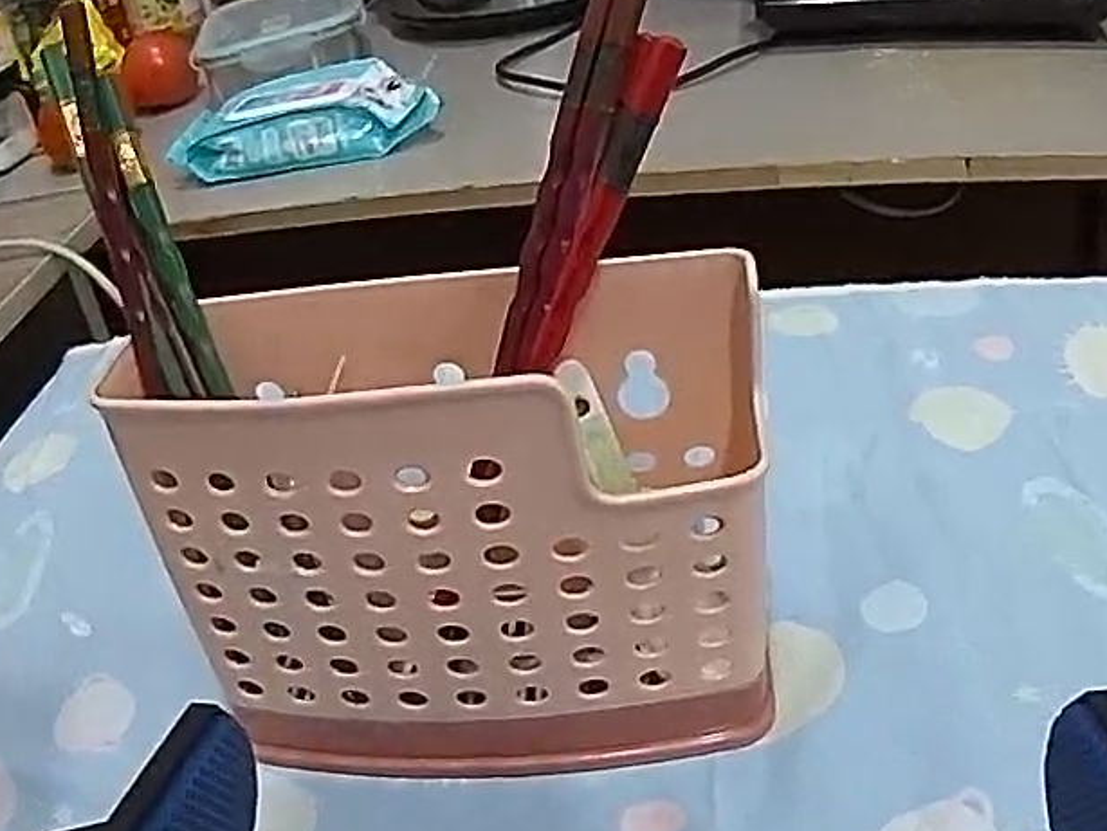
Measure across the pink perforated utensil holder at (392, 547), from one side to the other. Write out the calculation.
Physical span ≈ 15.8 cm
Edge pixels: (419, 278), (463, 772)
Span in pixels = √((463 - 419)² + (772 - 278)²) = 496 px
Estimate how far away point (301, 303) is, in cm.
32.8
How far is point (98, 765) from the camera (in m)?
0.354
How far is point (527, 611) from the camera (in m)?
0.315
